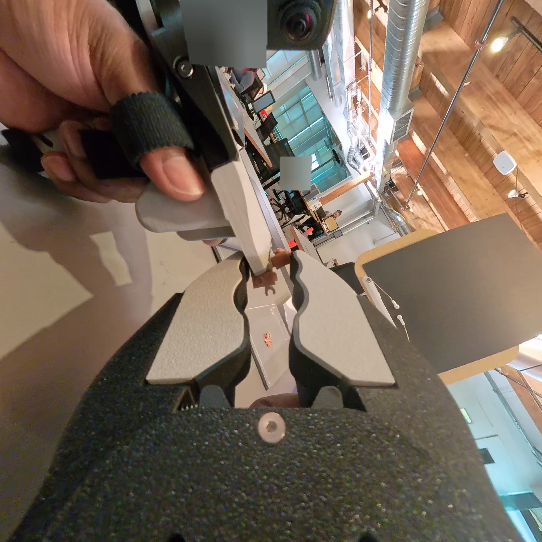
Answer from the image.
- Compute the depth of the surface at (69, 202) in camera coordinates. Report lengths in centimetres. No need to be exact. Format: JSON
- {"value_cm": 15}
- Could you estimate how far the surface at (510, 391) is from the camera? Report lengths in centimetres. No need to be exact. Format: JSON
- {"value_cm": 478}
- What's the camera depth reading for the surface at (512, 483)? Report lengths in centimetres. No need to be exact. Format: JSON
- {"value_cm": 485}
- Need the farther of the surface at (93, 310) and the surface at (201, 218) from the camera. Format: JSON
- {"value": "surface at (93, 310)"}
